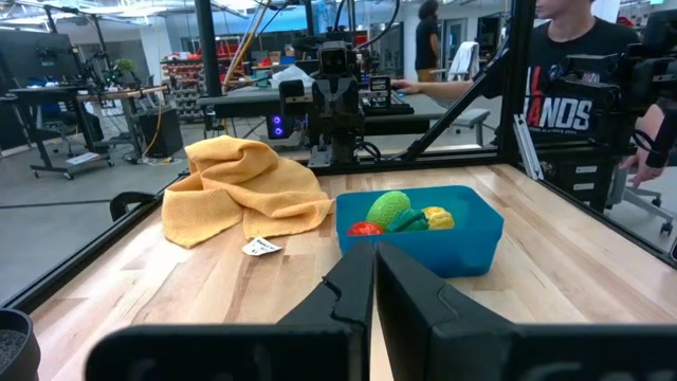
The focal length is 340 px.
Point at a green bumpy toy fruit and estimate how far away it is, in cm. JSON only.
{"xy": [391, 204], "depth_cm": 45.9}
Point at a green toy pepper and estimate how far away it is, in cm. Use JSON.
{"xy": [409, 221], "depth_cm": 43.3}
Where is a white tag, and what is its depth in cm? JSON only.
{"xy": [259, 247], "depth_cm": 50.4}
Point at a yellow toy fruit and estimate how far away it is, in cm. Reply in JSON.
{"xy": [440, 220], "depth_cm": 46.0}
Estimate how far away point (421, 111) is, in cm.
105.5
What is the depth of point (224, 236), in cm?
54.5
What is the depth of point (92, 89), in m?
3.634
